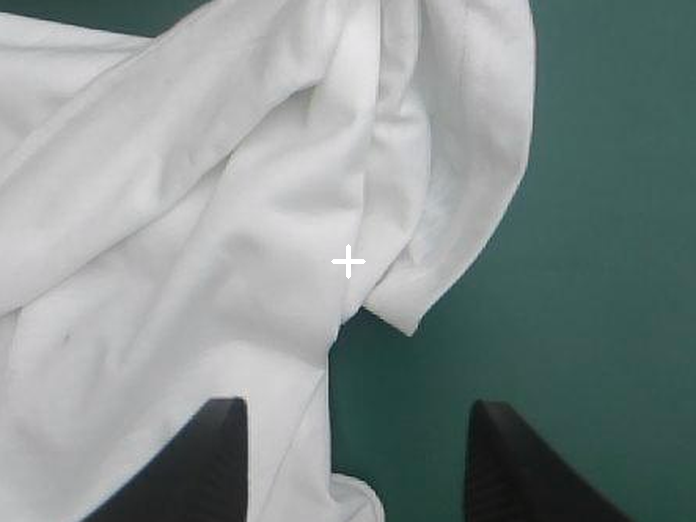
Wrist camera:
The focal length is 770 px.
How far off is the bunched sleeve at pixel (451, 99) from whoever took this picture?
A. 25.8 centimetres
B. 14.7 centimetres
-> A. 25.8 centimetres
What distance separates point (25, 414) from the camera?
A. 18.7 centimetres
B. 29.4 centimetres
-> B. 29.4 centimetres
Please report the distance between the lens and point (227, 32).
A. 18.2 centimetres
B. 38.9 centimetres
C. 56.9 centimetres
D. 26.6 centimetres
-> D. 26.6 centimetres
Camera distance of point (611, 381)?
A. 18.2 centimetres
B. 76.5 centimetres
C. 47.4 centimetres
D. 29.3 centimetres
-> D. 29.3 centimetres
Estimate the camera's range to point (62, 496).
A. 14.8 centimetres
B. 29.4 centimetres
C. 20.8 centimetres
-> B. 29.4 centimetres
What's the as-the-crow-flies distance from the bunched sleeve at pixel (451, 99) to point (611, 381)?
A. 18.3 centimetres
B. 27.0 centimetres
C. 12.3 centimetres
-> C. 12.3 centimetres
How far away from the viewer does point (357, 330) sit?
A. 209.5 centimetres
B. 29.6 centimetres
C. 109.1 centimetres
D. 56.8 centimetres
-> B. 29.6 centimetres
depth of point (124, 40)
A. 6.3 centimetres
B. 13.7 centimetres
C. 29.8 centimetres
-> C. 29.8 centimetres
